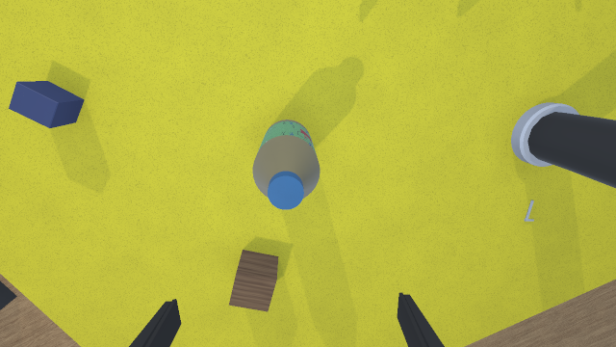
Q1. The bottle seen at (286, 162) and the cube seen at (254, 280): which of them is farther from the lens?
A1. The cube

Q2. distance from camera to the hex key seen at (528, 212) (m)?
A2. 0.474 m

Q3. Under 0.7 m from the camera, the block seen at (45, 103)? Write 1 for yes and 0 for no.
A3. 1

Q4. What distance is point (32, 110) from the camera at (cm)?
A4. 34.2 cm

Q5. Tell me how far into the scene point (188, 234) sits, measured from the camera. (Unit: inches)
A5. 17.9 in

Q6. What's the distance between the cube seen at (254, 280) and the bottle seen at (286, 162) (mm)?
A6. 231 mm

